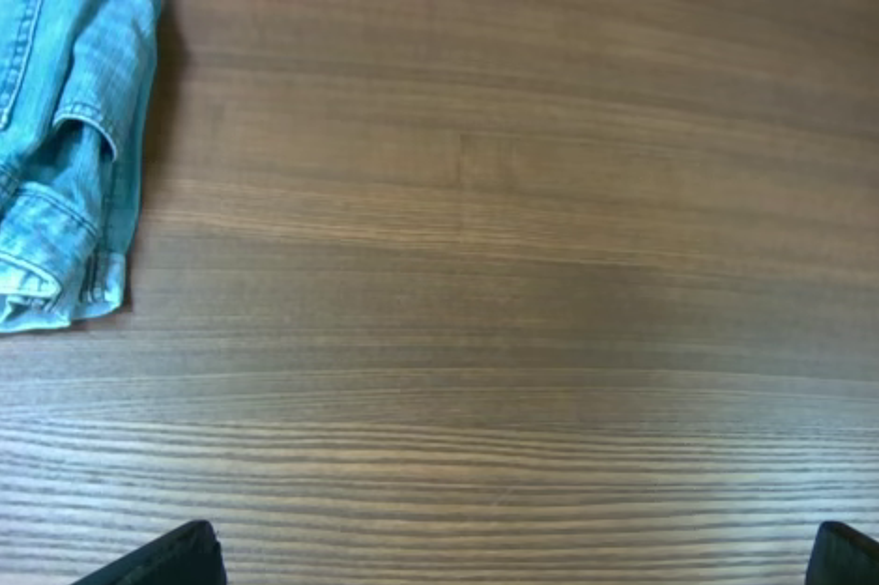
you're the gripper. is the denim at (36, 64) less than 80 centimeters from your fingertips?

yes

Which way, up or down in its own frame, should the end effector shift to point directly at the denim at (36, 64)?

up

